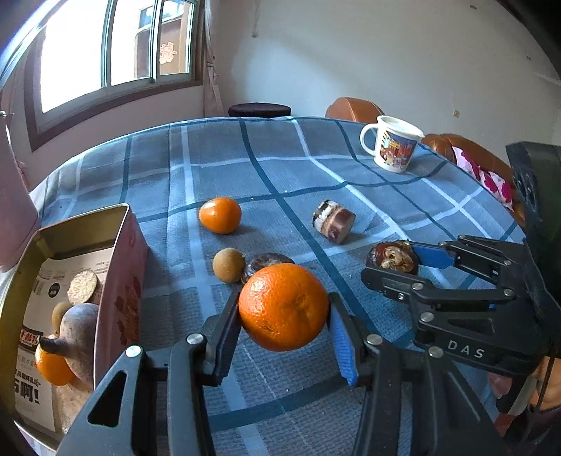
Q: depth of the surface at (367, 303)
Round it. Reply in plain English.
A: Roughly 16 cm.
Q: Report the depth value at the surface at (202, 366). Round it. Reply in plain English.
A: Close to 6 cm.
Q: Quick one: how much further out is the checked cloth at pixel (267, 175) than the open tin box at pixel (116, 225)? Round it. Reply in plain English.
A: Roughly 14 cm.
Q: Quick one: depth of the surface at (117, 352)? Round it. Reply in plain English.
A: That's 8 cm.
Q: How far from the camera would you say the surface at (138, 270) is? Round it. Reply in plain English.
A: It's 15 cm away.
Q: More than 50 cm between the camera and the surface at (206, 154)? Write 1 for yes and 0 for no.
A: 0
Q: Tell me how far into the scene the surface at (375, 209) sits, measured from the camera. Round it. Reply in plain English.
A: 25 cm, roughly.
Q: The surface at (243, 384) is how far from the camera? Round it. Reply in plain English.
A: Its depth is about 11 cm.
